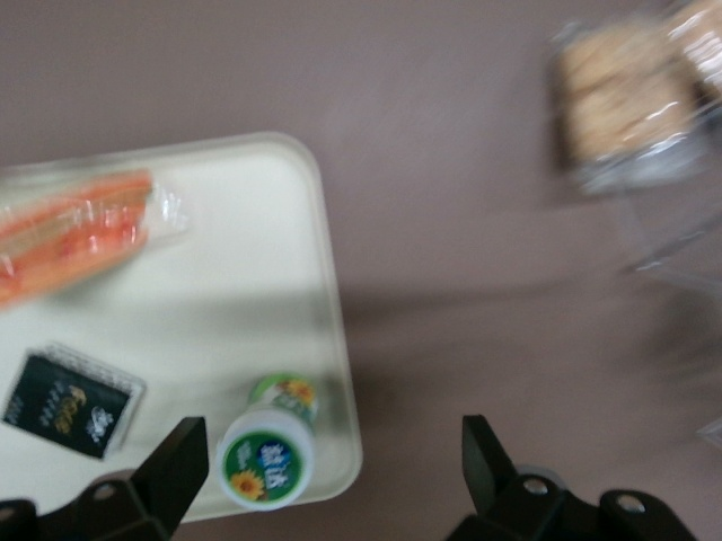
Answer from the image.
The forward distance from the fingertips along the gripper's pointing direction to the tray at pixel (226, 293) is 6.4 inches.
Along the tool axis, the green label at pixel (267, 457) sits beyond the tool tip by 2.2 inches.
The left-right offset of the tray at pixel (226, 293) with respect to the end effector is 3.6 inches to the left.
The side offset from the fingertips to the green label at pixel (267, 457) works out to 1.6 inches to the left.
